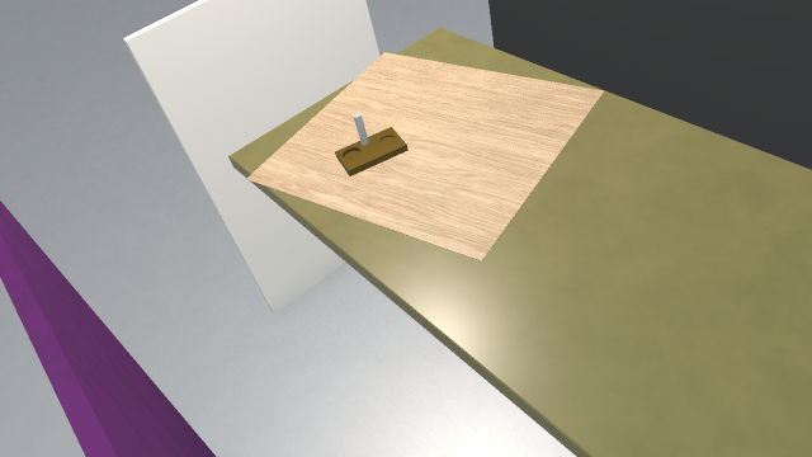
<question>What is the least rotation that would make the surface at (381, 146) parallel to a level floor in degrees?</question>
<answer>6°</answer>
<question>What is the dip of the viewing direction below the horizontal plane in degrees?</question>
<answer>43°</answer>
